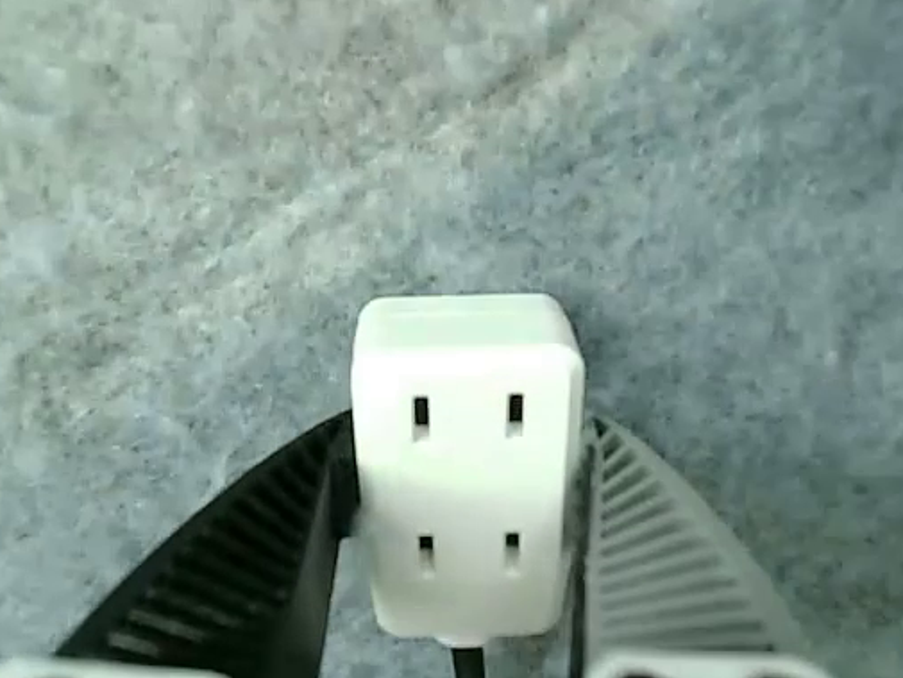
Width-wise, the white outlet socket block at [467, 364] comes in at 1.2 inches.
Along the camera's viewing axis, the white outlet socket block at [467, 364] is 4.1 inches out.
